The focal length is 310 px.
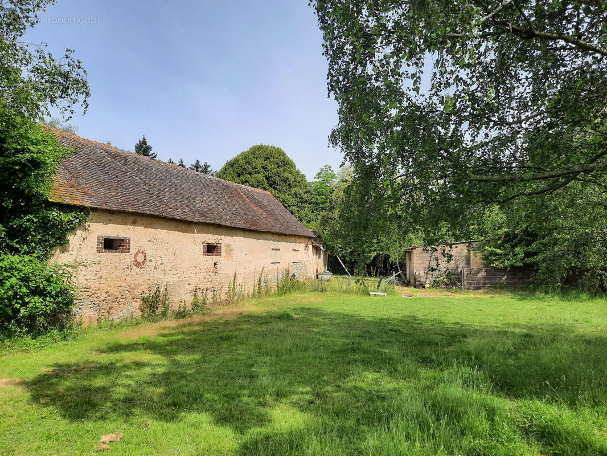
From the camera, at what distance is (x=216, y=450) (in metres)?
3.36

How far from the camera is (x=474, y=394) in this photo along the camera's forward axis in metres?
4.10

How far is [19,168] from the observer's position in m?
7.45

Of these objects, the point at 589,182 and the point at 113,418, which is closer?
the point at 113,418

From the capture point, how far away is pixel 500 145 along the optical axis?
227 inches

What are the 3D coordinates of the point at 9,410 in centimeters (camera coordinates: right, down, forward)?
(-404, 250, 425)

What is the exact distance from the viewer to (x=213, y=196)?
15789mm

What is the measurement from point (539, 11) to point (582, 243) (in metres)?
5.17

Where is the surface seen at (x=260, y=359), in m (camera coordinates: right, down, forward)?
(-0.89, 2.73, 6.41)

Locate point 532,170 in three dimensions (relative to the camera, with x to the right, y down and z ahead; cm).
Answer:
(414, -104, 561)

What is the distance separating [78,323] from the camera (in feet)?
28.2

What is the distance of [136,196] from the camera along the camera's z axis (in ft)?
36.2

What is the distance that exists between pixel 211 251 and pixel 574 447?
1236cm

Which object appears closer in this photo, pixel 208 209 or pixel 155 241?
pixel 155 241

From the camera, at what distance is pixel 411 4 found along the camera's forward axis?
12.3 feet

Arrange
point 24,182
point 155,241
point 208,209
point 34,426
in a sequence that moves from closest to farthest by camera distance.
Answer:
point 34,426, point 24,182, point 155,241, point 208,209

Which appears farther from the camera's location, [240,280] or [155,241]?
[240,280]

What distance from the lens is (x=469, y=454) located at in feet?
10.3

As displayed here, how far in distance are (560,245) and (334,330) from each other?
22.8ft

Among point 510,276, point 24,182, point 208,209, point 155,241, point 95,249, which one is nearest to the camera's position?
point 24,182

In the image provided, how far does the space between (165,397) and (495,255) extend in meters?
19.3

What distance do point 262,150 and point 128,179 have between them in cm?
2261

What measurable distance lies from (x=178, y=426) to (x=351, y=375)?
2.90 meters
